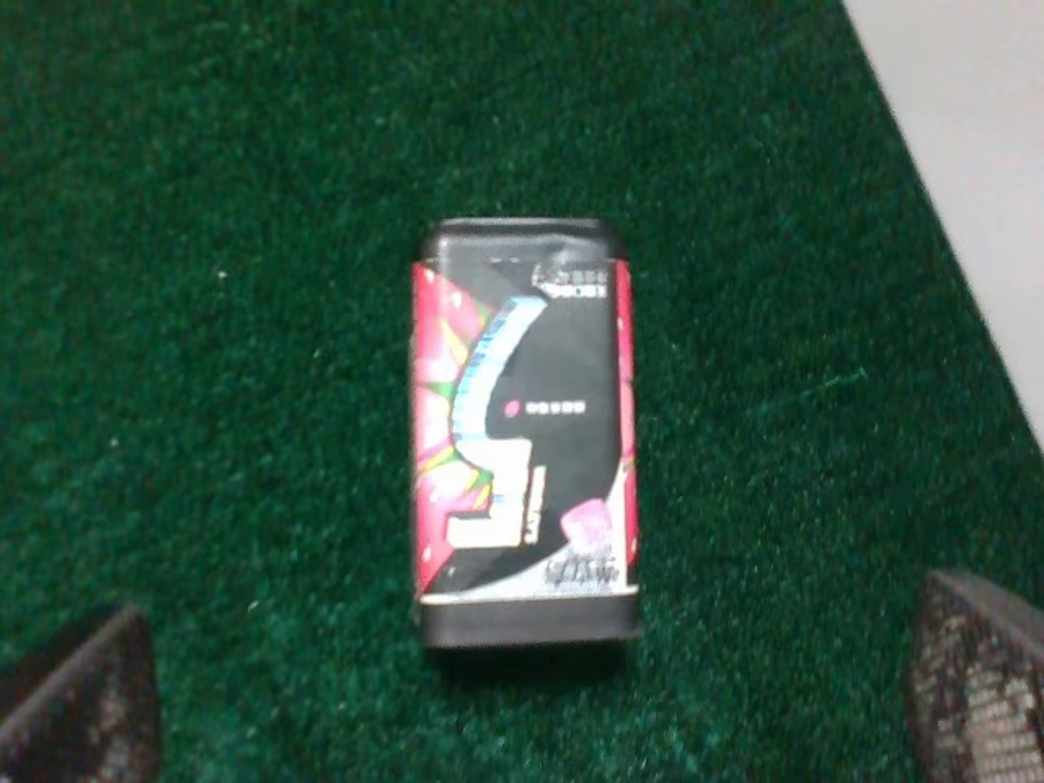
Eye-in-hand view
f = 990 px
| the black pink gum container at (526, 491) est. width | 0.041 m |
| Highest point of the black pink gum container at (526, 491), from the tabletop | 0.043 m |
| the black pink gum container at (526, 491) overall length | 0.078 m |
